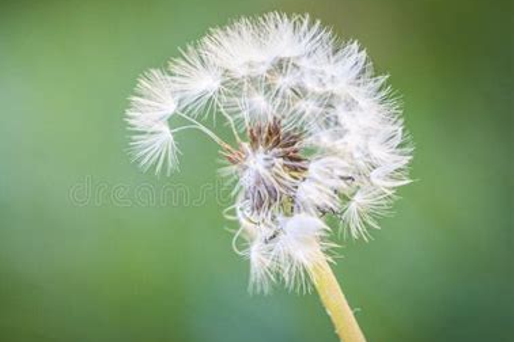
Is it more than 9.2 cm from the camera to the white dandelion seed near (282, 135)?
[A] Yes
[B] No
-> [A]
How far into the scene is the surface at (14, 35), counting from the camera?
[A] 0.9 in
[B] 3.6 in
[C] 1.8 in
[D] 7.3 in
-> [D]
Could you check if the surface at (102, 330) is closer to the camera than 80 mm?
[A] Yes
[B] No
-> [B]
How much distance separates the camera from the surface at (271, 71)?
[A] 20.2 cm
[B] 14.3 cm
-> [B]
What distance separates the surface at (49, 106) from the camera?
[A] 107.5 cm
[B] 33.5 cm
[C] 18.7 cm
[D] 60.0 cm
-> [C]
